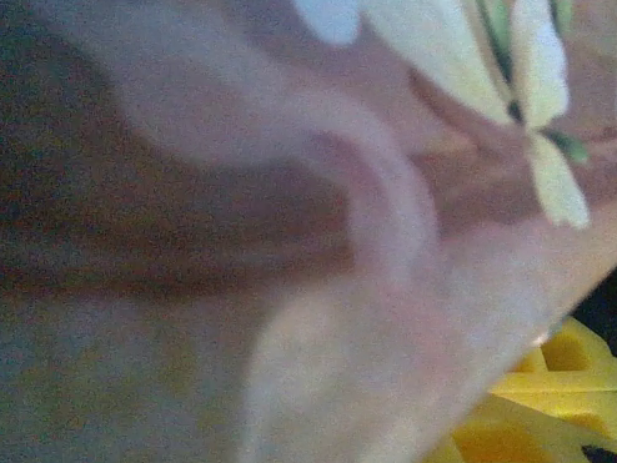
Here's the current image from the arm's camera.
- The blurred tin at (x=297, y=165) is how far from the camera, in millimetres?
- Approx. 56 millimetres.
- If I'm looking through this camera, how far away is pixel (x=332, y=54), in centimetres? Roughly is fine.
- Approx. 6 centimetres.
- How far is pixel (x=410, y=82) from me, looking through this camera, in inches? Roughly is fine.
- Approx. 3 inches.
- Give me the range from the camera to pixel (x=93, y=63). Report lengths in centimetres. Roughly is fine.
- Approx. 4 centimetres.
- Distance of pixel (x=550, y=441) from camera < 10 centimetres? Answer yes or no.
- Yes.
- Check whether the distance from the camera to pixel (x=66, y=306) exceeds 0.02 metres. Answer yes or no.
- Yes.
